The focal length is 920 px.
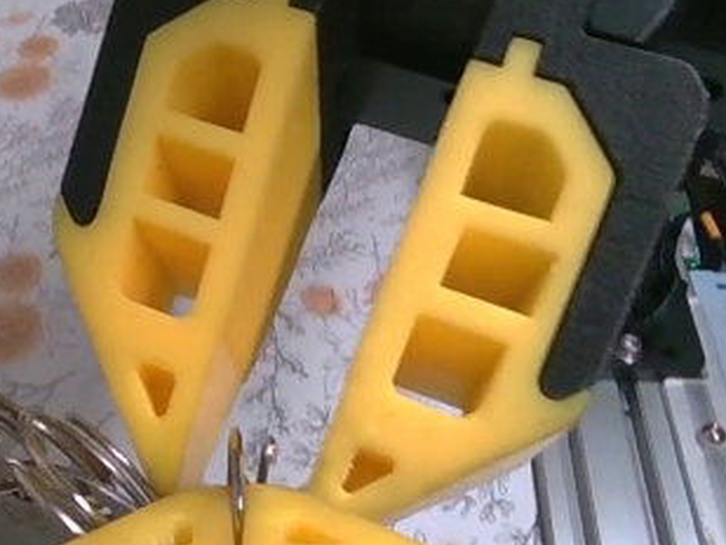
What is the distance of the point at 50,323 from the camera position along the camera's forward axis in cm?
45.5

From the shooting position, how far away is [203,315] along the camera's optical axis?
11.1 centimetres

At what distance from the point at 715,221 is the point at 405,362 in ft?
1.497

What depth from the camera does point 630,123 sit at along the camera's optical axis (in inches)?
4.26

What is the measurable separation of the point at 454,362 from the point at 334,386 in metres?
0.330

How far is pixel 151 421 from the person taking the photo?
111 millimetres

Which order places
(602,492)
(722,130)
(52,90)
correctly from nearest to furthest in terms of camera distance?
1. (722,130)
2. (602,492)
3. (52,90)

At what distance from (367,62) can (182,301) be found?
0.170 ft

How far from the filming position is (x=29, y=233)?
0.496 m

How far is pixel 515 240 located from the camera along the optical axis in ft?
0.356

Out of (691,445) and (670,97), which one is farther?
(691,445)

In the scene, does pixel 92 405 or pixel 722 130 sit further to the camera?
pixel 92 405

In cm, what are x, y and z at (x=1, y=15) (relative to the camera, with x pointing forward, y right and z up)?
(64.4, -27.1, 19.3)

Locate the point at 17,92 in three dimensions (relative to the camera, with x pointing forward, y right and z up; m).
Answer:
(0.580, -0.231, 0.120)

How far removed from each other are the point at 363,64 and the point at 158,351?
65mm

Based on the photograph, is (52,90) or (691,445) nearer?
(691,445)

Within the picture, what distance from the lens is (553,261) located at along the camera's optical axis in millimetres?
109

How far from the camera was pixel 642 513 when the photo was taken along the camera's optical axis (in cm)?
41.3

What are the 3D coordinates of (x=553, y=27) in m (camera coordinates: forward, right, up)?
(0.109, 0.022, 0.029)

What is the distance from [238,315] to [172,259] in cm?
1.2

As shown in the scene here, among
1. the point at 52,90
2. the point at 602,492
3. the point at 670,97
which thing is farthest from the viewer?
the point at 52,90

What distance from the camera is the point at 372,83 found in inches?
6.11

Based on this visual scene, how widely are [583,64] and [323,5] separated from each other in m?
0.032
